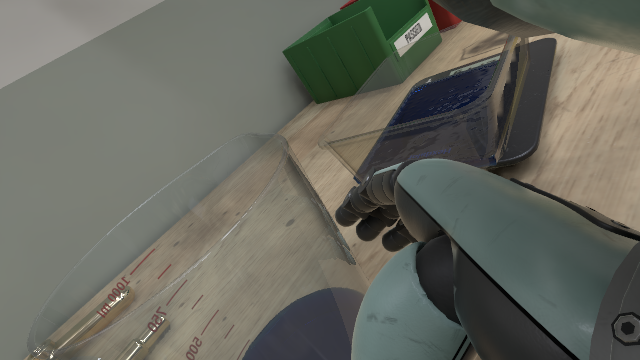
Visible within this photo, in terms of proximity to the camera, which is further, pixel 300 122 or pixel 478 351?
pixel 300 122

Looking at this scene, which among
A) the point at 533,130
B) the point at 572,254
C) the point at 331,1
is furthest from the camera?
the point at 331,1

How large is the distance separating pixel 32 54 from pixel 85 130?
120mm

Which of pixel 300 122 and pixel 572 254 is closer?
pixel 572 254

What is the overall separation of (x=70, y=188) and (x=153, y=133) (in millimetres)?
146

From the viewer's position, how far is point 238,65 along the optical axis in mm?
704

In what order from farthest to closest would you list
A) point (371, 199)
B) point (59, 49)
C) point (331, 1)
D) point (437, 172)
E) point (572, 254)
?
point (331, 1), point (59, 49), point (371, 199), point (437, 172), point (572, 254)

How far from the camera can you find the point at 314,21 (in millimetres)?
811

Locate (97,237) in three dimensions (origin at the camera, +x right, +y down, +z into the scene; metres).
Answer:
(-0.345, 0.089, 0.569)

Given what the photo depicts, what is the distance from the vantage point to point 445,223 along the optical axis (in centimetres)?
9.0

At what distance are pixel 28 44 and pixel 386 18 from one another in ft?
1.872

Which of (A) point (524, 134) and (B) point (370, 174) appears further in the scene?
(A) point (524, 134)

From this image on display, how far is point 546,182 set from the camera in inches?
10.13

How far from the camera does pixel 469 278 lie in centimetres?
7.3

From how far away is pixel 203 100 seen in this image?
0.665m

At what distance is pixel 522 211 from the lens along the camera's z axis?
0.075 meters

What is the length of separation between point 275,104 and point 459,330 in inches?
27.98

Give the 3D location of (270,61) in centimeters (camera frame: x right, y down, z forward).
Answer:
(-10.1, -24.1, 74.6)

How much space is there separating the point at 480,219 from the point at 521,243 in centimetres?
1.2

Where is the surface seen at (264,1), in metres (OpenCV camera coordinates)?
(-0.111, -0.358, 0.735)

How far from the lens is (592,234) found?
0.065 metres

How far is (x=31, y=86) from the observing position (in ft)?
1.696

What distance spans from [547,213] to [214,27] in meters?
0.708
